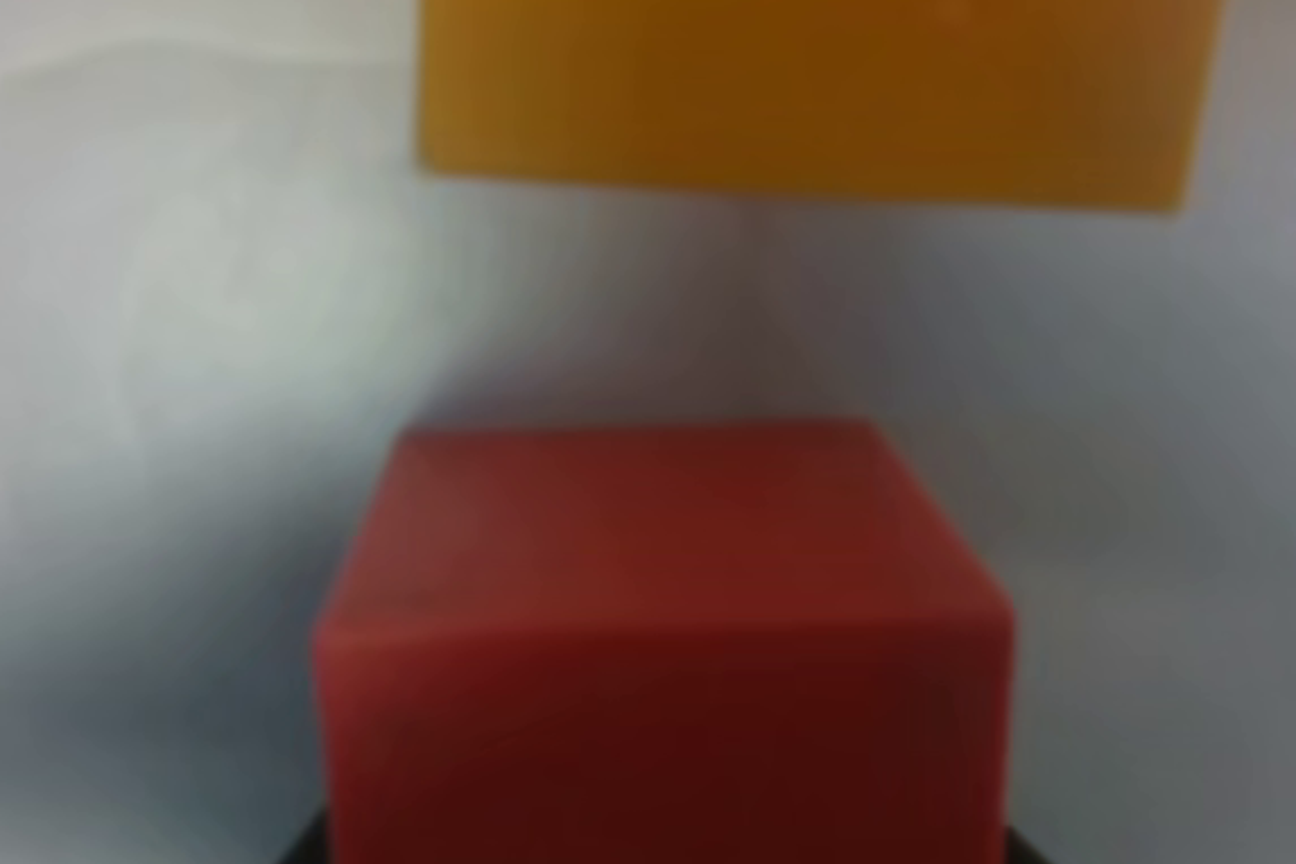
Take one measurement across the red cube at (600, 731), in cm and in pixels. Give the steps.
Physical size: about 4.3 cm
Edges: (324, 731), (1007, 731)
Size in the image = 1007 - 324 = 683 px
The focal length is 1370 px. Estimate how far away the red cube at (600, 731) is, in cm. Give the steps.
Distance = focal length * physical size / size in the image = 1370 * 4.3 / 683 = 8.6 cm
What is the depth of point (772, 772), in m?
0.088
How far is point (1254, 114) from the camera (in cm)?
10.5
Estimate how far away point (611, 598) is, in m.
0.088
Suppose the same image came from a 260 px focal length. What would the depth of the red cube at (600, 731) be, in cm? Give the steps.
Distance = focal length * physical size / size in the image = 260 * 4.3 / 683 = 1.6 cm
